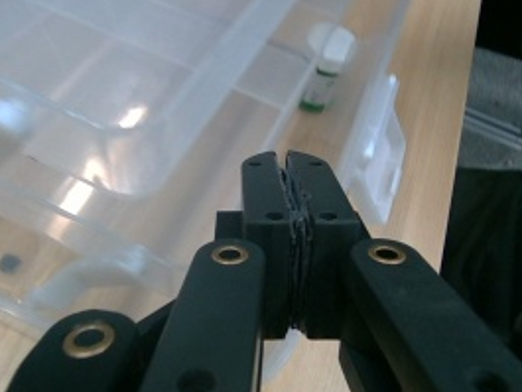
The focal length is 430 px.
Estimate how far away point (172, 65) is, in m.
0.344
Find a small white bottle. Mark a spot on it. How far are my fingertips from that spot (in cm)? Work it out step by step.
Where the fingertips would meet: pixel (286, 223), depth ≈ 11.4 cm
Small white bottle: pixel (337, 46), depth ≈ 30.8 cm
Ahead = object depth - fingertip depth = 30.8 - 11.4 = 19.4 cm
Right of the fingertips ≈ 5.4 cm
Down from the fingertips ≈ -11.5 cm
Straight-line distance = √(ahead² + right² + down²) = √(19.4² + 5.4² + (-11.5)²) = 23.2 cm
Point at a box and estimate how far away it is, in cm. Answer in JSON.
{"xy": [64, 91], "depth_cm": 31.5}
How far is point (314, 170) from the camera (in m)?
0.118
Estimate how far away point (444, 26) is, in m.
0.446
